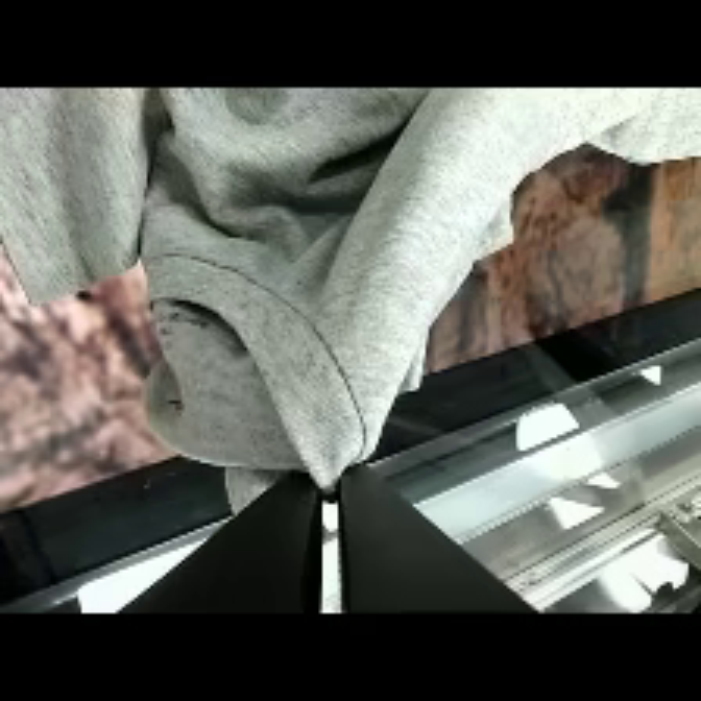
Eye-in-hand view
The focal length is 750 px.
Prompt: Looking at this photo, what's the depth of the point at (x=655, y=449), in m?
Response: Depth: 0.56m.

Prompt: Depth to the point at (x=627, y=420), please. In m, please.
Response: It's about 0.53m away.

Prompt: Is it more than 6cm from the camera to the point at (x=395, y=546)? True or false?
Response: True

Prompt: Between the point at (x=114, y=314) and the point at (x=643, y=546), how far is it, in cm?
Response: 44cm

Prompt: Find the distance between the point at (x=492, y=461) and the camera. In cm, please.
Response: Looks like 46cm.

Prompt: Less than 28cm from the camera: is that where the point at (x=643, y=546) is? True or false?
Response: False

